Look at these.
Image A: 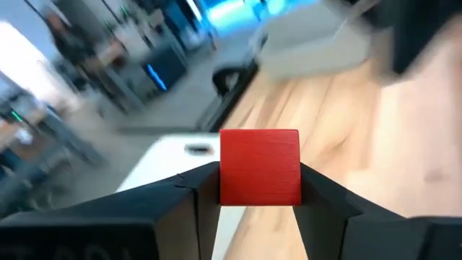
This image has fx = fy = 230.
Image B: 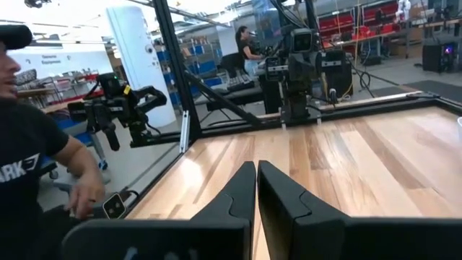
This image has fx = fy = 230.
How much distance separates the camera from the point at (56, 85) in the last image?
About 12.0 feet.
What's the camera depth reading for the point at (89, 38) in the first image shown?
Close to 10.1 feet.
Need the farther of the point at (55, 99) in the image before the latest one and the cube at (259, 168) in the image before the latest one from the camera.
The point at (55, 99) in the image before the latest one, by depth.
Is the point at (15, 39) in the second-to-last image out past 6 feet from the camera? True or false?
true
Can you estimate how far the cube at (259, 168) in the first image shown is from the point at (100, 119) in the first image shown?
Estimated: 14.7 feet.
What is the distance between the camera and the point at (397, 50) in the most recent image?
Maybe 13.6 feet.
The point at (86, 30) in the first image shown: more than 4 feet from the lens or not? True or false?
true
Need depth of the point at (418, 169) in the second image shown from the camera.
1.3 feet from the camera.
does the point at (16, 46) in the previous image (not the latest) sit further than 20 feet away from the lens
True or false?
false
